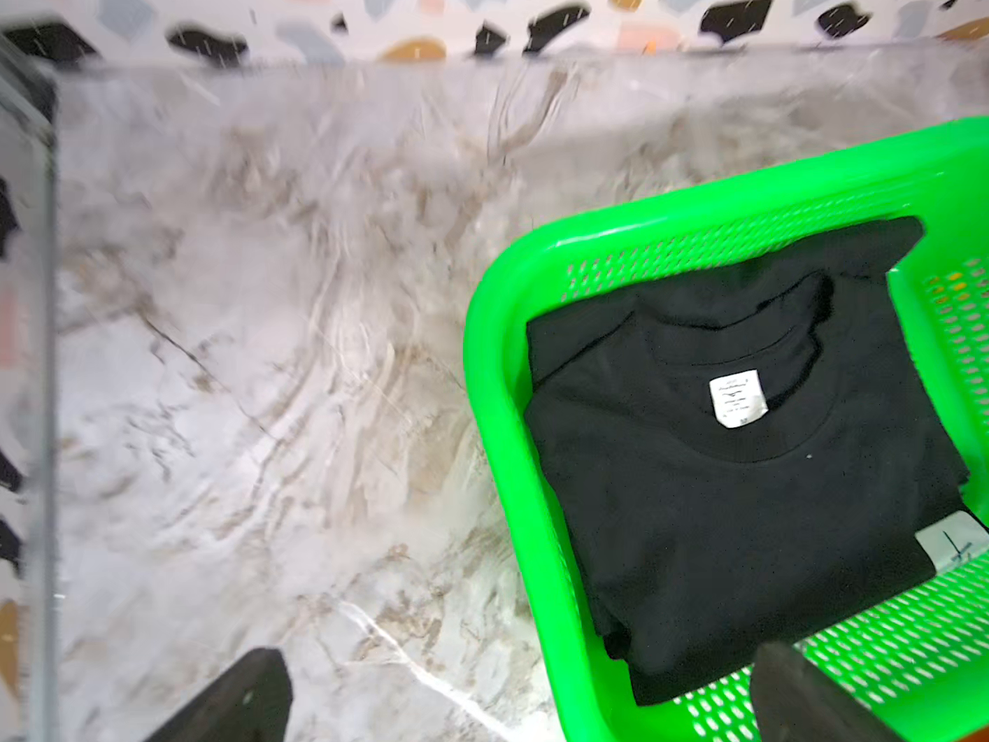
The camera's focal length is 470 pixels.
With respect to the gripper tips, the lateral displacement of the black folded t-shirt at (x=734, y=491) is 12.4 centimetres to the right.
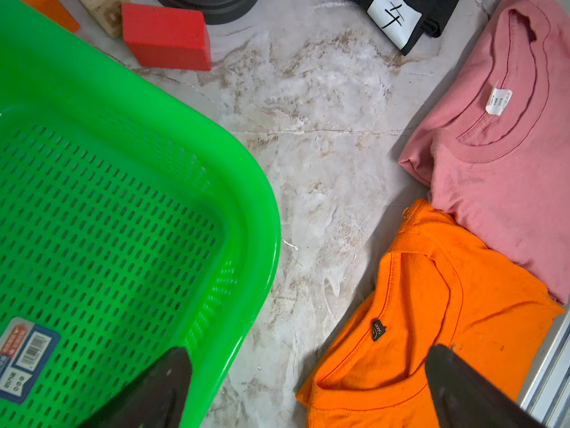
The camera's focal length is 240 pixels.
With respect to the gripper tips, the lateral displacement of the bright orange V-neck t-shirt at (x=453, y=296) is 14.3 centimetres to the right.
